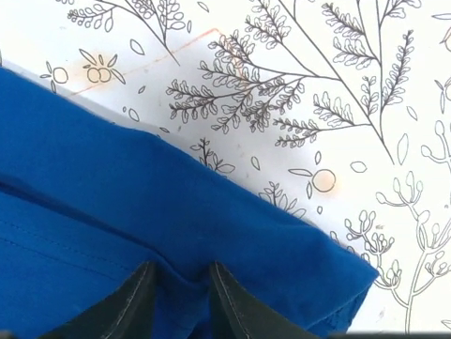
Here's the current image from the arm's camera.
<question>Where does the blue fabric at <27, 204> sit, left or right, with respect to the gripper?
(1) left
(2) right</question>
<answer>1</answer>
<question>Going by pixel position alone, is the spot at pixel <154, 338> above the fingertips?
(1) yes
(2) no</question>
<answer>2</answer>
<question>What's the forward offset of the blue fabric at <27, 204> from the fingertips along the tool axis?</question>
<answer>0.016 m</answer>
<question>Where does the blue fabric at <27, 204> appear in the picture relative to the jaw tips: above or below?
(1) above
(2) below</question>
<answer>1</answer>
